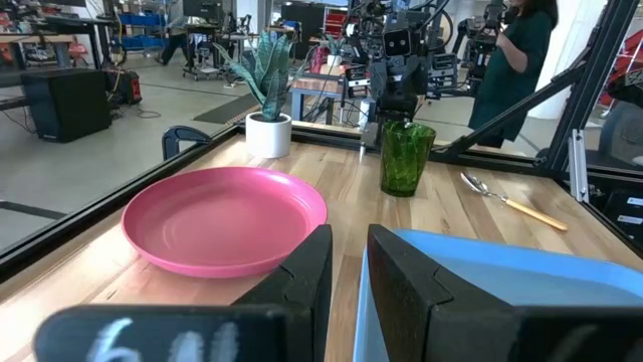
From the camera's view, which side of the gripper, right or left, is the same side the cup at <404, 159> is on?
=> right
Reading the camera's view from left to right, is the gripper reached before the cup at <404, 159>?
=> yes
